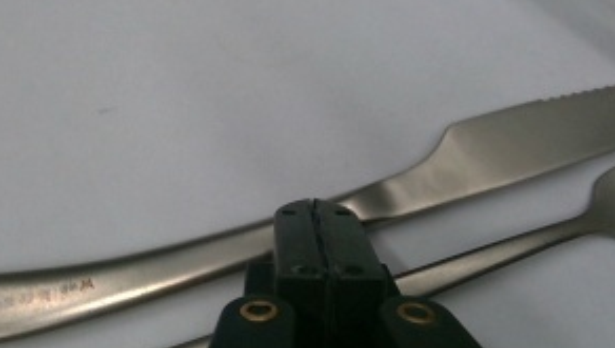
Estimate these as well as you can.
Distance between point 93,45 and point 586,159 please
Answer in mm. Number only.
147
Depth difference? point 93,45 vs. point 325,209. Answer in mm. Number only.
51
From where this photo was taken, how far away is point 234,271? Answer in mm. Number only.
112
Tell me the distance from the viewpoint to point 470,294. Answer in mm. Number only.
112
Is point 481,317 at less than 150 mm from the camera? Answer yes or no.
yes
How far does the camera sit from point 586,159? Answer in mm. Number only.
125
For this image, determine the depth of point 504,334. Answer in mm. Number only.
108
distance from point 481,317 to point 234,271? Answer in mm. Number only.
60
